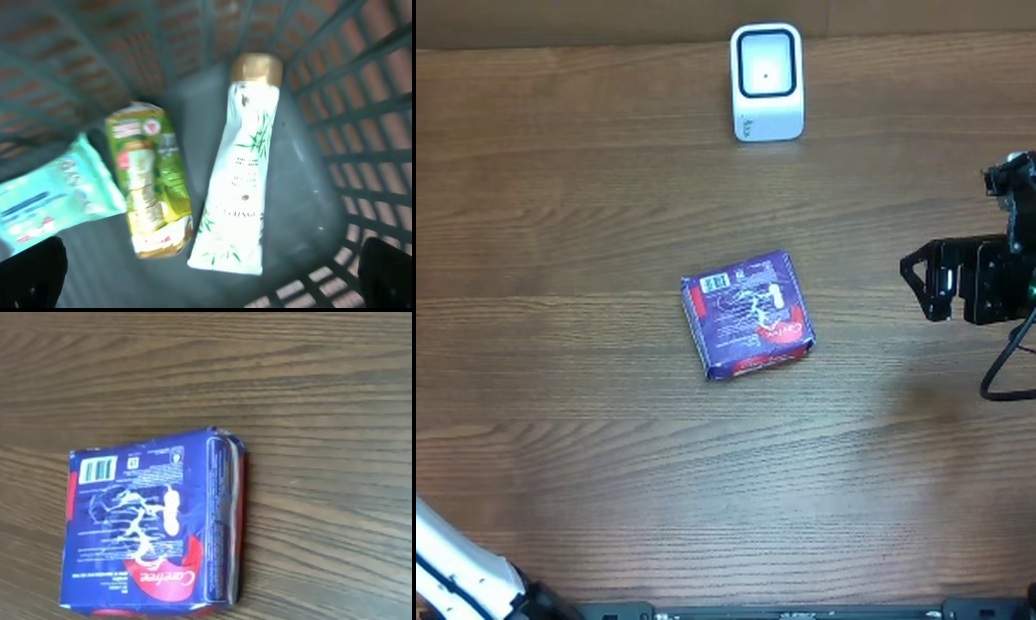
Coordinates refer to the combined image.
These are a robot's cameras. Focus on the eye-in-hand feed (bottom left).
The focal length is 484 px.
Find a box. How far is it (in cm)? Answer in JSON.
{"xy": [152, 522], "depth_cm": 31.9}
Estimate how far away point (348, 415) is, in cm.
35.0
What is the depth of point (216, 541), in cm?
30.4
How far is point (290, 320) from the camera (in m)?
0.386
